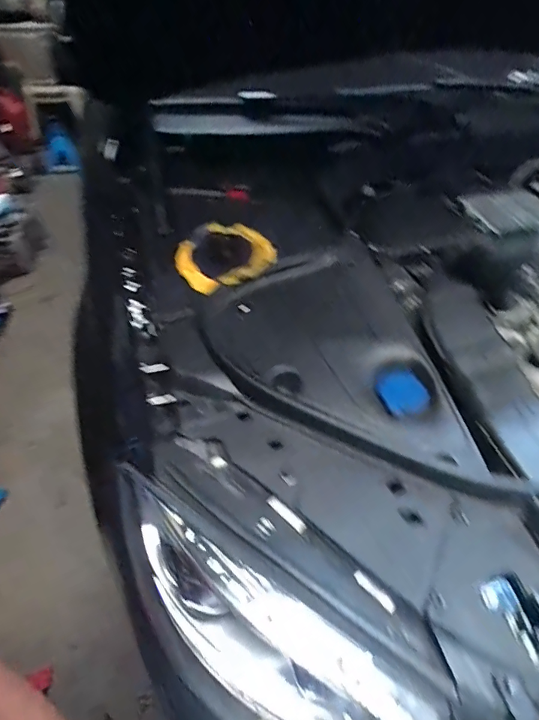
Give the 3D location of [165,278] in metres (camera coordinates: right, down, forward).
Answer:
(-0.183, -0.143, 0.801)

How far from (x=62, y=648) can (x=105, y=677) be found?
15.2 centimetres

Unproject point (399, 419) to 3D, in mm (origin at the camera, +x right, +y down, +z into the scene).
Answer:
(188, 86, 651)

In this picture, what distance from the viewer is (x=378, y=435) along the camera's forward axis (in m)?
0.644

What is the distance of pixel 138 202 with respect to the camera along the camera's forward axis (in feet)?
3.042

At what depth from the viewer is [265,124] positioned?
1318mm

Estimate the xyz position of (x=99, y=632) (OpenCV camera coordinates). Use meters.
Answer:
(-0.470, 0.752, 1.236)

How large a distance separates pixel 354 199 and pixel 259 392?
0.607 meters

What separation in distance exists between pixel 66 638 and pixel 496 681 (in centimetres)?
121.8

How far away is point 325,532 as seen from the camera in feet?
1.868

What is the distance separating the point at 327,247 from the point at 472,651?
2.148 ft

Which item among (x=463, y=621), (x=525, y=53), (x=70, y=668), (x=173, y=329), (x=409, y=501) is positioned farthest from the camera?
(x=525, y=53)

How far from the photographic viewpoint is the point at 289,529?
56.0cm

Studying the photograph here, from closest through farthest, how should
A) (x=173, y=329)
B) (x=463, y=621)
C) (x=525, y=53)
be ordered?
(x=463, y=621), (x=173, y=329), (x=525, y=53)

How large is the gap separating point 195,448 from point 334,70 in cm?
113.6

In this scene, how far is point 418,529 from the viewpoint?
1.815ft

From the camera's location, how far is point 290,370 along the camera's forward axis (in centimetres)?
67.7

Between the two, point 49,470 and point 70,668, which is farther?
point 49,470

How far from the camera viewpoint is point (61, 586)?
53.54 inches

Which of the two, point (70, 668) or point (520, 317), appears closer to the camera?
point (520, 317)

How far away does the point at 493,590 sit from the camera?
506mm

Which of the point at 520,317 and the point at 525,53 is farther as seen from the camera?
the point at 525,53

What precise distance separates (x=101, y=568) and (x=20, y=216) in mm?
1862
